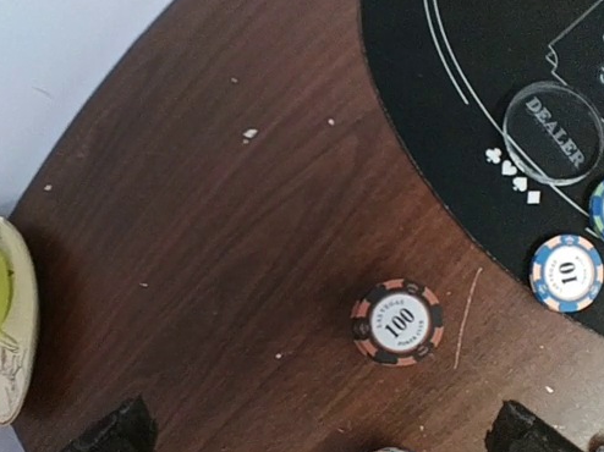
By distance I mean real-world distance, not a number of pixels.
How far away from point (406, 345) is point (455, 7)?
213mm

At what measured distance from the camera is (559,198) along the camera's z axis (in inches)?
7.58

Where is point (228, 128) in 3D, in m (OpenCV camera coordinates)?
(-0.051, -0.066, 0.274)

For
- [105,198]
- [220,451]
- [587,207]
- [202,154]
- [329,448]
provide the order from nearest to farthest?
[587,207] < [329,448] < [220,451] < [202,154] < [105,198]

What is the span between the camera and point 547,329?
0.185 metres

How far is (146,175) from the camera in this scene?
0.291 m

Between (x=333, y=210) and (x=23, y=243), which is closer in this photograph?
(x=333, y=210)

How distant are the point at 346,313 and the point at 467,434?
3.76 inches

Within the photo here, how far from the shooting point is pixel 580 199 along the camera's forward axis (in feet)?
0.617

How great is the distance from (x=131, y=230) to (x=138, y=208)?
17mm

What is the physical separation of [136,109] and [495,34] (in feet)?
0.901

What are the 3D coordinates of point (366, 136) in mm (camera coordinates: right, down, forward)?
(38, -53, 239)

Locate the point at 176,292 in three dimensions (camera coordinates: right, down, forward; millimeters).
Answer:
(-83, 44, 262)

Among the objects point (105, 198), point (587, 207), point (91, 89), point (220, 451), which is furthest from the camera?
point (91, 89)

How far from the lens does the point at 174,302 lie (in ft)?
0.857

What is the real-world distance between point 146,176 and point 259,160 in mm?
95

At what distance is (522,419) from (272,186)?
0.659 ft

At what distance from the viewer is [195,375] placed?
24.7cm

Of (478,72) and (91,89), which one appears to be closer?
(478,72)

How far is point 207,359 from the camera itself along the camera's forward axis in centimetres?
24.6

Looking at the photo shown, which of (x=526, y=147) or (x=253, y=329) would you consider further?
(x=253, y=329)

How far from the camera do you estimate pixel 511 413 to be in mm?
82

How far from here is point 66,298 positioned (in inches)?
11.78
